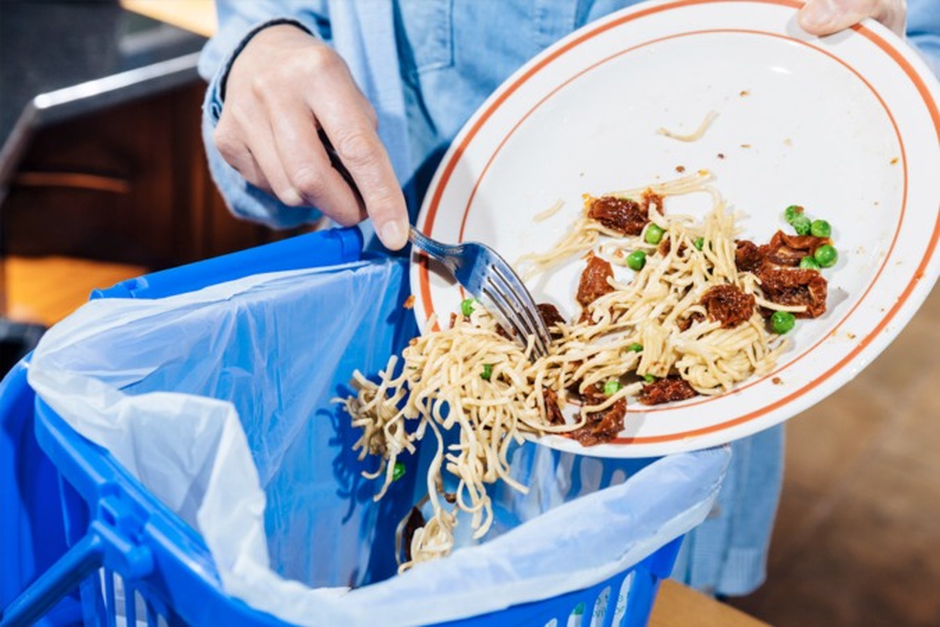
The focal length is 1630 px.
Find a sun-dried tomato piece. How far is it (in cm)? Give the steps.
Pixel: (727, 305)
Edges: (702, 297), (752, 312)
Size in the image = sqrt((752 - 702)^2 + (312 - 297)^2) = 52 px
Actual size ≈ 2.4 cm
Depth = focal length * actual size / size in the image = 1630 * 2.4 / 52 = 75.2 cm
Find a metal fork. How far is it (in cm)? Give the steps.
Pixel: (476, 275)
Edges: (320, 138), (549, 336)
Size in the image = sqrt((549 - 320)^2 + (336 - 138)^2) = 303 px
Actual size ≈ 14.2 cm
Depth = focal length * actual size / size in the image = 1630 * 14.2 / 303 = 76.4 cm
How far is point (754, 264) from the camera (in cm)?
78.3
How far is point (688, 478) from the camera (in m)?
0.680
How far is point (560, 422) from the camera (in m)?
0.744
